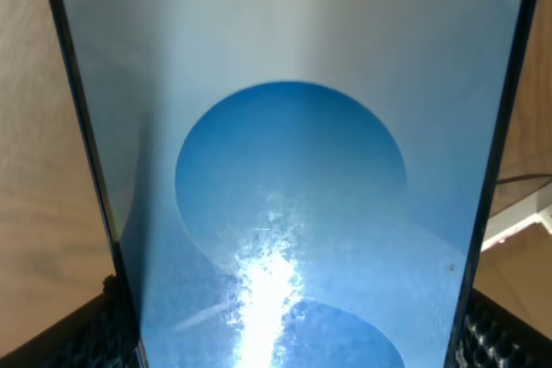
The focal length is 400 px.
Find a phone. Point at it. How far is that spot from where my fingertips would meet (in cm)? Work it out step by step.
Where the fingertips would meet: pixel (292, 310), depth ≈ 9.5 cm
Phone: pixel (294, 80), depth ≈ 6.8 cm
Ahead = object depth − fingertip depth = 6.8 − 9.5 = -2.7 cm
Right of the fingertips ≈ 0.1 cm
Down from the fingertips ≈ -4.9 cm
Straight-line distance = √(ahead² + right² + down²) = √((-2.7)² + 0.1² + (-4.9)²) = 5.6 cm
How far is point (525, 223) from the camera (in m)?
0.512
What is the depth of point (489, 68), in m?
0.067
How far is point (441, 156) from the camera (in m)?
0.073
